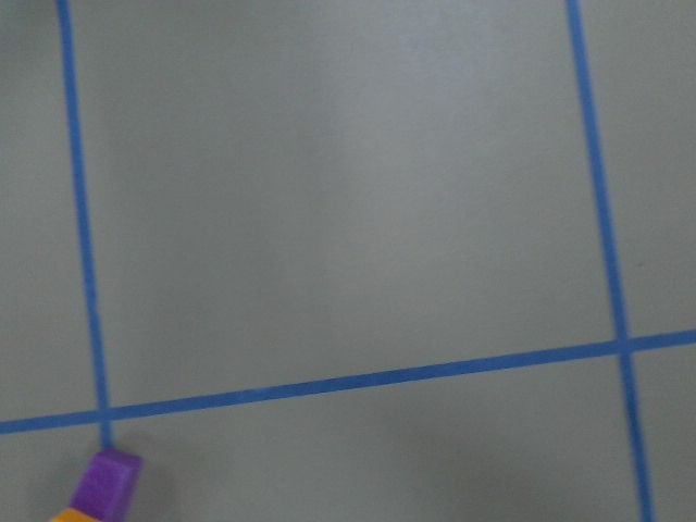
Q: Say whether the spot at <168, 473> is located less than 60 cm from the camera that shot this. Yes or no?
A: Yes
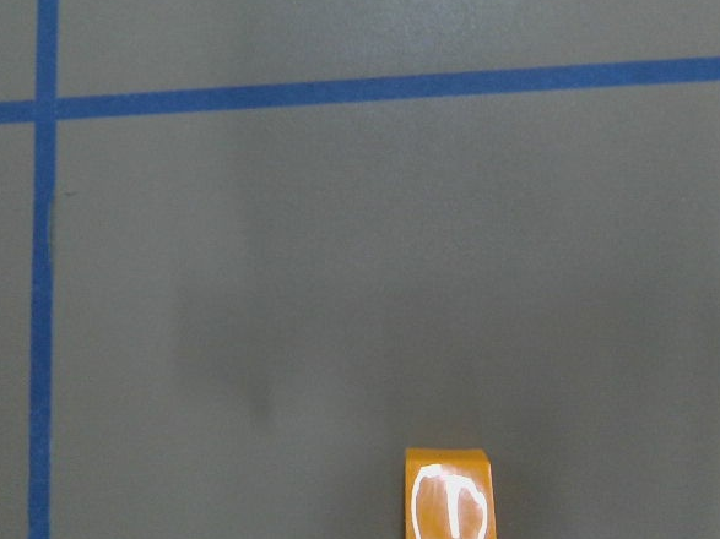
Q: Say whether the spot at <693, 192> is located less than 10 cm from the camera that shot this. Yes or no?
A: No
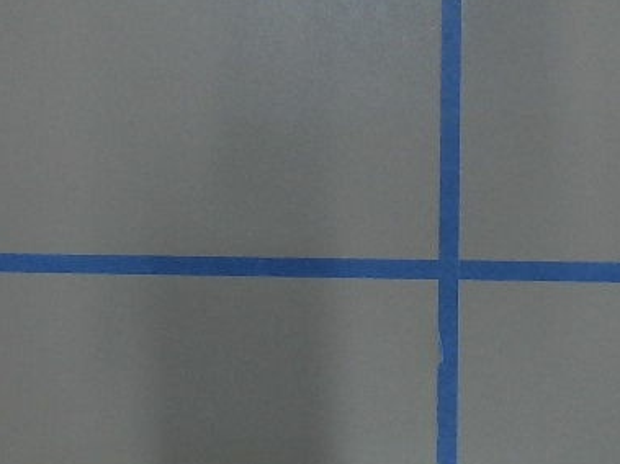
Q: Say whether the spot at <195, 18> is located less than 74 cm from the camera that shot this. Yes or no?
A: Yes
